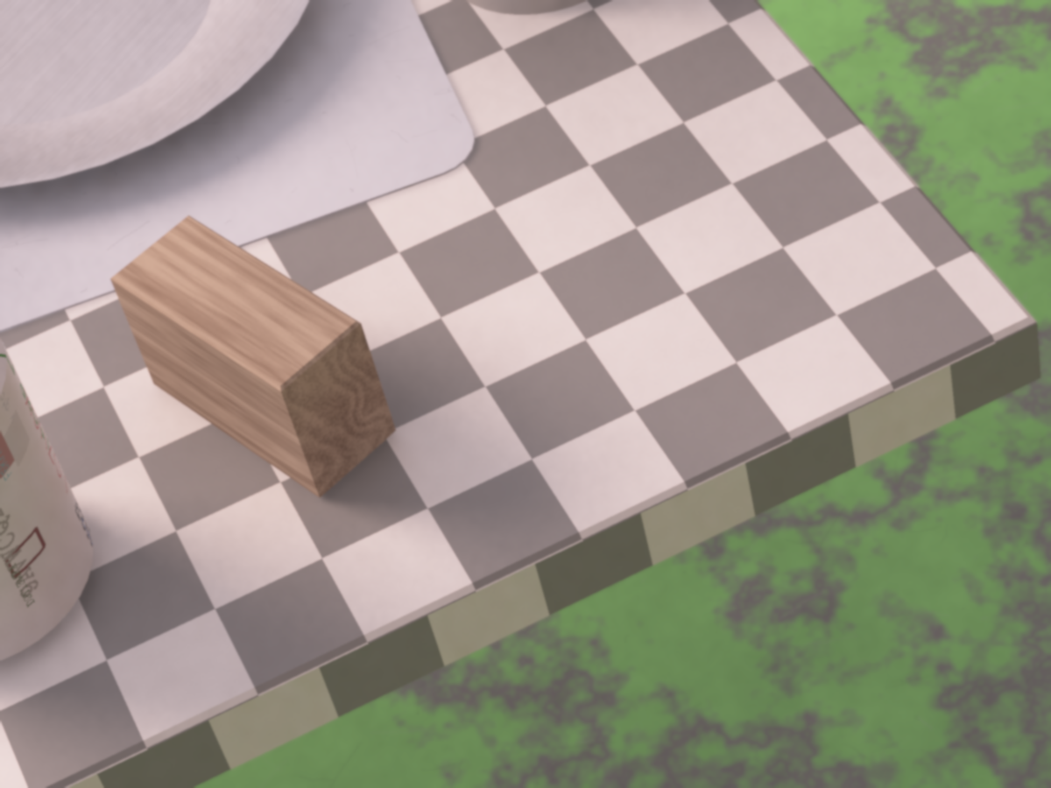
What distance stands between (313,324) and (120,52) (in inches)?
8.37

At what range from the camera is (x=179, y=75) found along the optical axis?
0.975 meters

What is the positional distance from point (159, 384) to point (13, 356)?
57 mm

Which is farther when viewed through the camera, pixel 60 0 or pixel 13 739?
pixel 60 0

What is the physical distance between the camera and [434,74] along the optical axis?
0.967 meters

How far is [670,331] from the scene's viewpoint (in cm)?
87.0

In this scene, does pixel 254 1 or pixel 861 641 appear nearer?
pixel 254 1

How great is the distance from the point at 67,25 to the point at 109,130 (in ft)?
0.237

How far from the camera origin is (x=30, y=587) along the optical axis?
81.2 centimetres

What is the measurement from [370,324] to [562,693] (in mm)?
738

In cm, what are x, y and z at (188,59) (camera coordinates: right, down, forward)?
(-11.6, -11.6, 98.3)

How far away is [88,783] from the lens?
2.628ft

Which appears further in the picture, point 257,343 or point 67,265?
point 67,265

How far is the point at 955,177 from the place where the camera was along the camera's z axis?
1818 mm

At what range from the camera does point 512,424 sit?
85.7 cm

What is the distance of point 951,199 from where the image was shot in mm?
1806

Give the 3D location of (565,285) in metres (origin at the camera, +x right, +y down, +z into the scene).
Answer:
(0.012, -0.034, 0.891)
